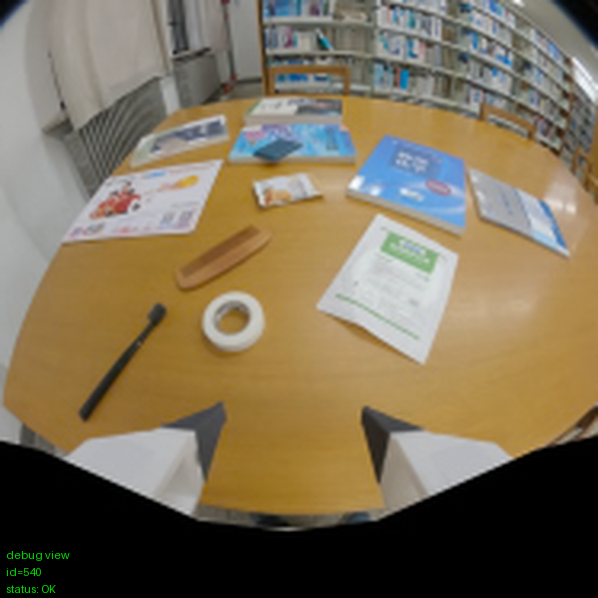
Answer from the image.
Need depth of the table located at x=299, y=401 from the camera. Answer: 25.3 cm.
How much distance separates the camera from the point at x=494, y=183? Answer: 46.7 cm.
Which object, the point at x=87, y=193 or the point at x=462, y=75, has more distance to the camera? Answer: The point at x=462, y=75.
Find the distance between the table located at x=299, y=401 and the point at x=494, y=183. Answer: 59.7 cm.
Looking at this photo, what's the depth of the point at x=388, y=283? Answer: 32.6 cm.
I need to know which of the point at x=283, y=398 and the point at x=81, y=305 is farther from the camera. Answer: The point at x=81, y=305.
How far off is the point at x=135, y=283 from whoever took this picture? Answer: 33.8 cm.
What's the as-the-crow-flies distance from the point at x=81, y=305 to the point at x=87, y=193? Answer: 164.7 cm.
